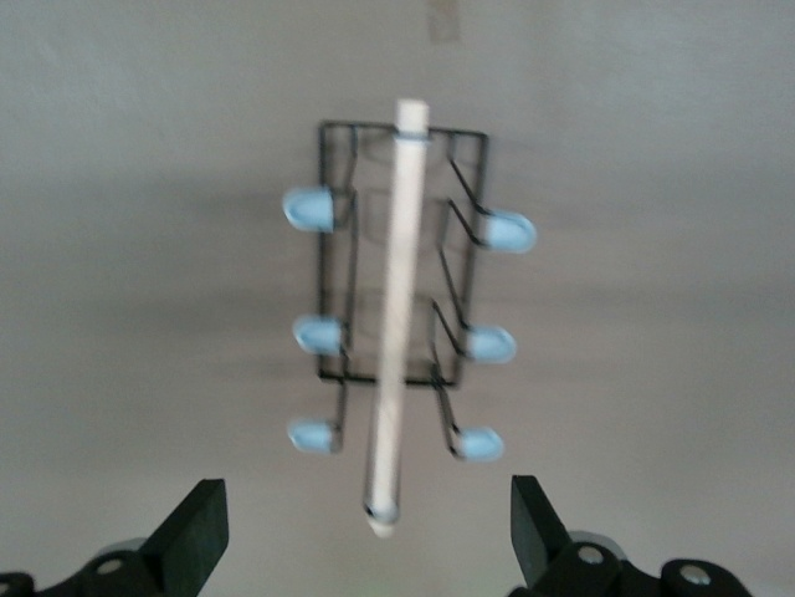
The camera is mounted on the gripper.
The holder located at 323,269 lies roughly 28 centimetres from the fingertips.
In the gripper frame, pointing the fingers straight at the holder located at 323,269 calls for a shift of 6 centimetres to the left and 7 centimetres up.
